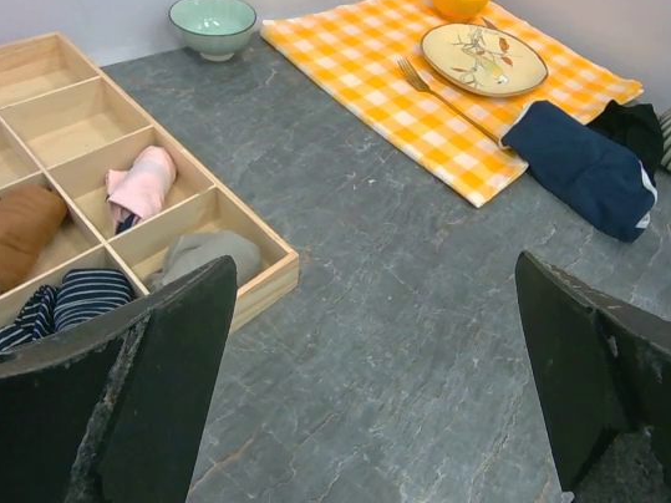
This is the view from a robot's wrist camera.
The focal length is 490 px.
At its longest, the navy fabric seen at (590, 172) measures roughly 186 millimeters.
